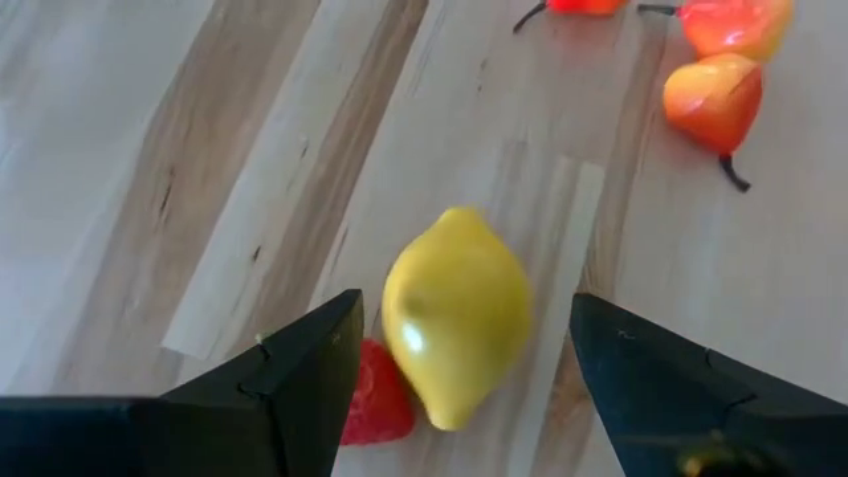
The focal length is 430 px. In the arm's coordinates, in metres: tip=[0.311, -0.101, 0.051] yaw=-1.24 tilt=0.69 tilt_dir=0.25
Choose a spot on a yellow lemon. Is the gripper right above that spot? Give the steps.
Yellow lemon: pixel (455, 314)
Where the gripper would land: (466, 316)
Error right in the picture ≈ -0.002 m
Error up in the picture ≈ 0.001 m
Picture right, in the arm's axes = (cos(yaw), sin(yaw)) = (cos(-1.24), sin(-1.24)) = (0.325, -0.946)
Picture up, in the arm's axes = (-sin(yaw), cos(yaw)) = (0.946, 0.325)
Move = error right × picture right + error up × picture up = -0.002 × (0.325, -0.946) + 0.001 × (0.946, 0.325) = (0.000, 0.002) m
New position = tip + move = (0.311, -0.101) + (0.000, 0.002) = (0.311, -0.099) m
Length of the move = √(0.000² + 0.002²) = 0.002 m
Lined up (within 0.02 m)? 0.002 < 0.02, so yes
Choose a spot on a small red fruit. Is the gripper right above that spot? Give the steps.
Small red fruit: pixel (371, 406)
Where the gripper would land: (466, 316)
Error right in the picture ≈ -0.024 m
Error up in the picture ≈ -0.021 m
Picture right, in the arm's axes = (cos(yaw), sin(yaw)) = (cos(-1.24), sin(-1.24)) = (0.325, -0.946)
Picture up, in the arm's axes = (-sin(yaw), cos(yaw)) = (0.946, 0.325)
Move = error right × picture right + error up × picture up = -0.024 × (0.325, -0.946) + (-0.021) × (0.946, 0.325) = (-0.028, 0.016) m
New position = tip + move = (0.311, -0.101) + (-0.028, 0.016) = (0.283, -0.085) m
Length of the move = √((-0.028)² + 0.016²) = 0.032 m
Lined up (within 0.02 m)? 0.032 ≥ 0.02, so no
